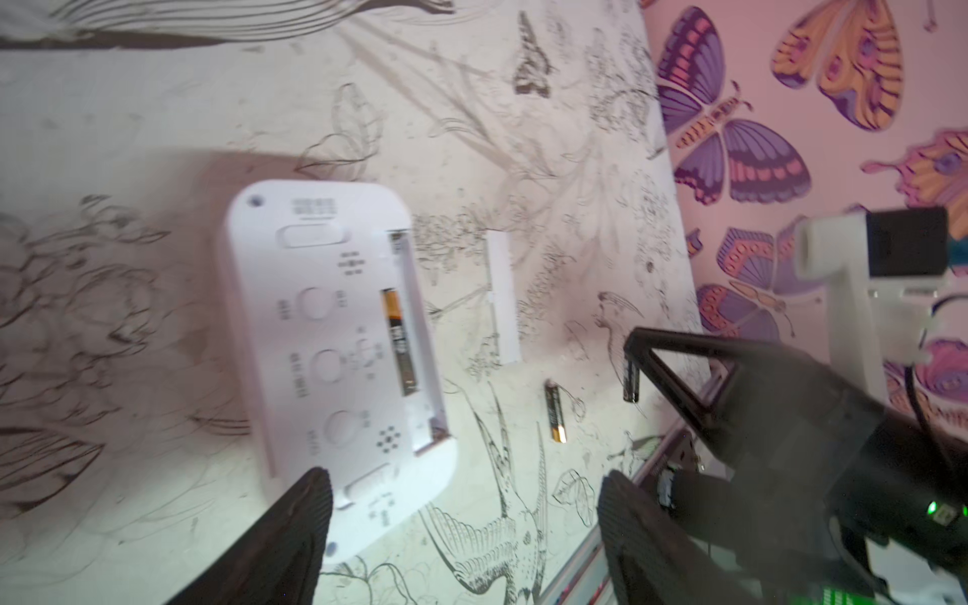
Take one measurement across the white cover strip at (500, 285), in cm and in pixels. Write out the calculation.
Real size ≈ 9.6 cm
Edge pixels: (495, 230), (509, 363)
Size in pixels = √((509 − 495)² + (363 − 230)²) = 134 px
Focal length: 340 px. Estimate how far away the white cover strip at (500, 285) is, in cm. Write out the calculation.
Distance = focal length × real size ÷ size in pixels = 340 × 9.6 ÷ 134 = 24.4 cm
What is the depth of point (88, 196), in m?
0.124
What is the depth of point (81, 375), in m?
0.118
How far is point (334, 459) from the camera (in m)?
0.125
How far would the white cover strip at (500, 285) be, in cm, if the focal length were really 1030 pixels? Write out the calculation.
Distance = focal length × real size ÷ size in pixels = 1030 × 9.6 ÷ 134 = 73.8 cm
